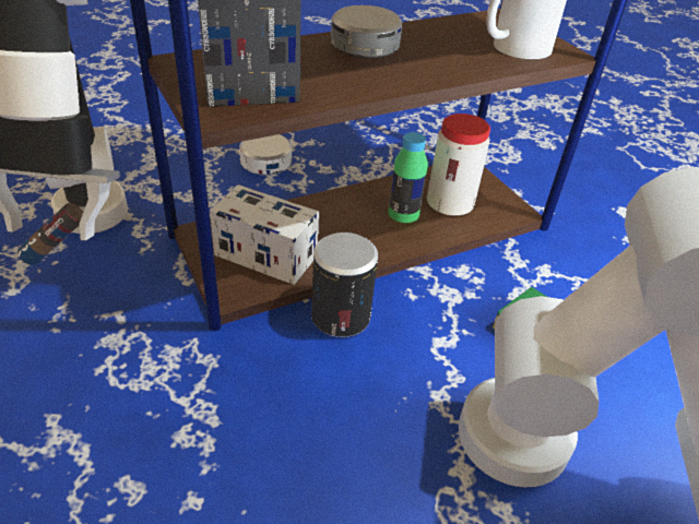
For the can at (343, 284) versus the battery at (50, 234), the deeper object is the can.
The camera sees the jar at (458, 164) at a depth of 86.8 cm.
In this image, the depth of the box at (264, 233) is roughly 76.4 cm.
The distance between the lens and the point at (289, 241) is 75.5 cm.
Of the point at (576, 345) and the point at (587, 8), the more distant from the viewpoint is the point at (587, 8).
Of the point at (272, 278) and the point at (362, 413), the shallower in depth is the point at (362, 413).
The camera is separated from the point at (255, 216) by 77.7 cm.
